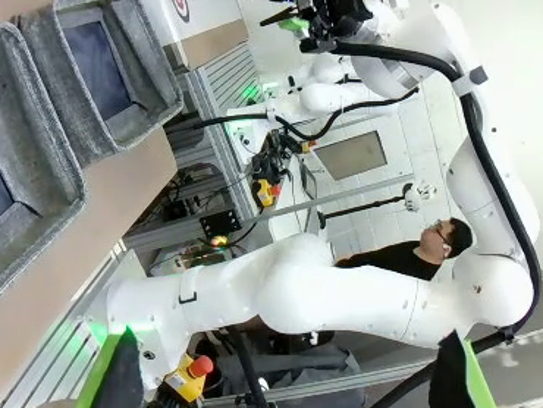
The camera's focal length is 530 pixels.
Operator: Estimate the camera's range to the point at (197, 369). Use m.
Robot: 1.027 meters
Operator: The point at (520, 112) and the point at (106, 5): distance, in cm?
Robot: 314.3 centimeters
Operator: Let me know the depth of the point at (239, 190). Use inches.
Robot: 78.2 inches
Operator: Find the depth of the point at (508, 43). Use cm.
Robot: 311.9 centimeters
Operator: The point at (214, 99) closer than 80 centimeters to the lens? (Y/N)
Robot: N
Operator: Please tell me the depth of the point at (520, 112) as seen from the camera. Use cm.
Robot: 327.5 centimeters
